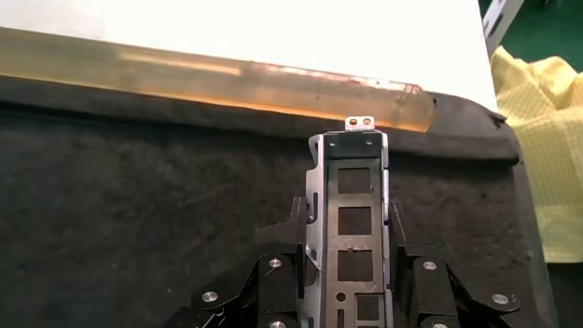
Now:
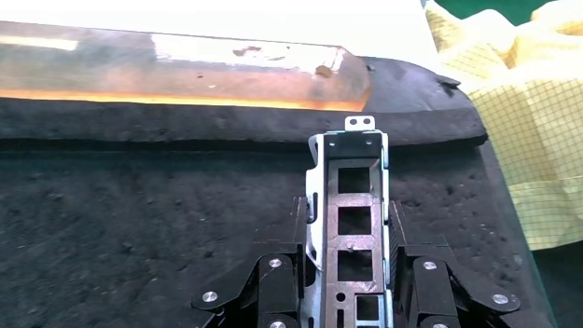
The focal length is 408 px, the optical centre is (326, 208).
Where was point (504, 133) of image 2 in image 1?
[544, 163]
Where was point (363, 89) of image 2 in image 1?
[428, 116]
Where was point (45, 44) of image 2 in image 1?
[222, 69]
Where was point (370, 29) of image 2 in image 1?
[442, 71]
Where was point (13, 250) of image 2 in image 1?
[200, 192]
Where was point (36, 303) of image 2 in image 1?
[211, 224]
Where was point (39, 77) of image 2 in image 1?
[218, 90]
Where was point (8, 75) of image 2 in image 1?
[201, 87]
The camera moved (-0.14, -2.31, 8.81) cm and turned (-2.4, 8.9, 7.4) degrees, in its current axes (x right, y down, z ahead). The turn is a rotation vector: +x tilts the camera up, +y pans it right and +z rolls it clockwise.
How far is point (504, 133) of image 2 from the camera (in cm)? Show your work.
In image 1: (544, 163)
Lens distortion: small
Without the rotation = (544, 163) rotated by (2.4, -8.9, -7.4) degrees = (461, 127)
Disparity in x = 461 - 504 = -43 px
Pixels from centre = 461 - 326 = 135 px
Depth = (focal length * move right - pixels from centre * move ahead) / disparity = (408 * (-0.14) - 135 * 8.81) / (-43) = (-57.12 - 1189.35) / (-43) = -1246.47 / (-43) = 29.0 cm
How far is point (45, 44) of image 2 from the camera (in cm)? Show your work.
In image 1: (222, 69)
Lens distortion: small
Without the rotation = (222, 69) rotated by (2.4, -8.9, -7.4) degrees = (129, 61)
Disparity in x = 129 - 45 = 84 px
Pixels from centre = 129 - 326 = -197 px
Depth = (focal length * move right - pixels from centre * move ahead) / disparity = (408 * (-0.14) - (-197) * 8.81) / 84 = (-57.12 - (-1735.57)) / 84 = 1678.45 / 84 = 20.0 cm
